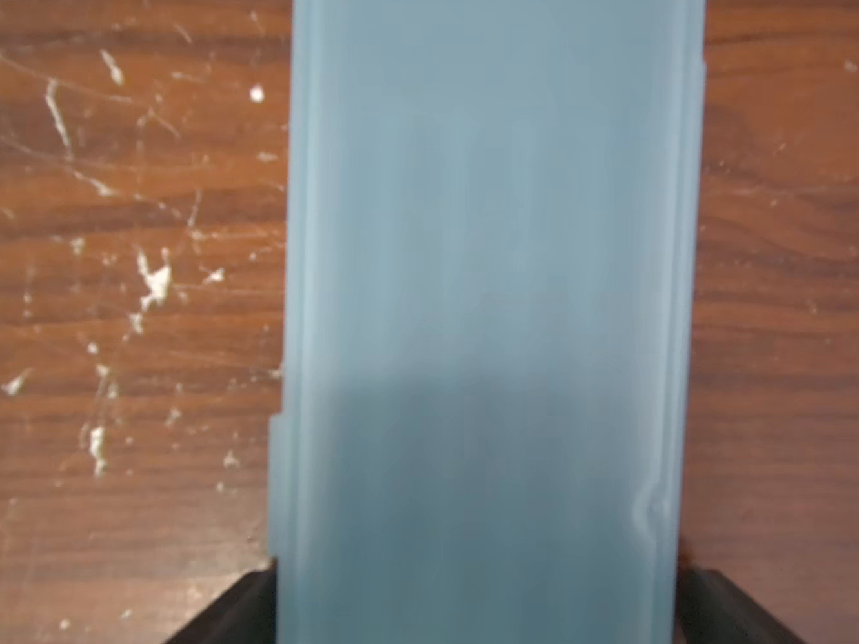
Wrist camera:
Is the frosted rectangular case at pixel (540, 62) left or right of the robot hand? right
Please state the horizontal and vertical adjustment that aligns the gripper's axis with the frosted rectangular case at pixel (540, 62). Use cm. right: 1.6 centimetres, up: 9.8 centimetres
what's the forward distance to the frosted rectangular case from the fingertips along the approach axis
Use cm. 4.6 centimetres
